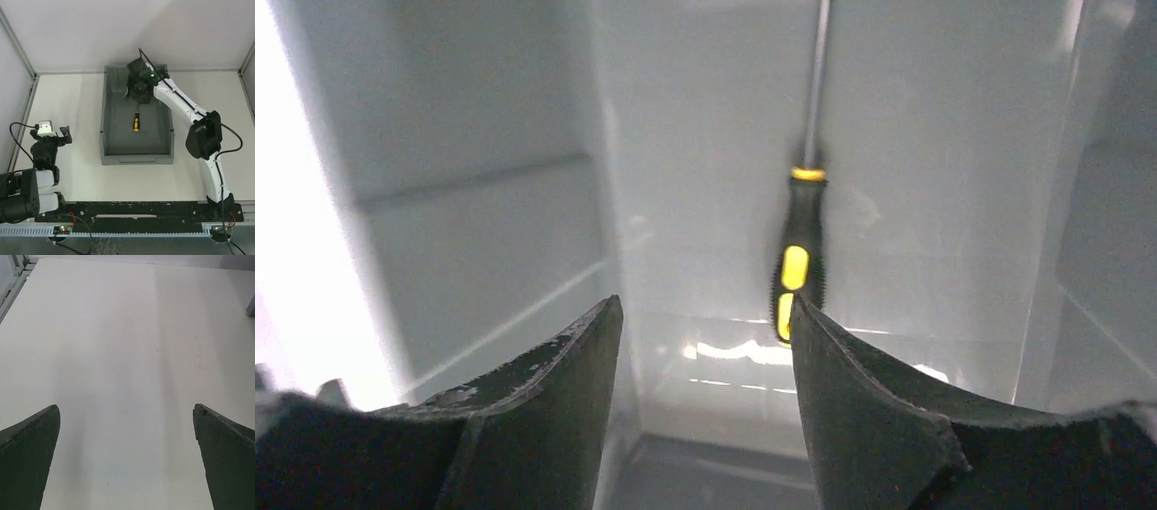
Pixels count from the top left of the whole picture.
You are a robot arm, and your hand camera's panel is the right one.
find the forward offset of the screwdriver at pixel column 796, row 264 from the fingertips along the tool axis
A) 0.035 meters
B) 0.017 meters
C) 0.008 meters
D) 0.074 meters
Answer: D
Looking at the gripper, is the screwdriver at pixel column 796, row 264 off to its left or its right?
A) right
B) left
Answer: A
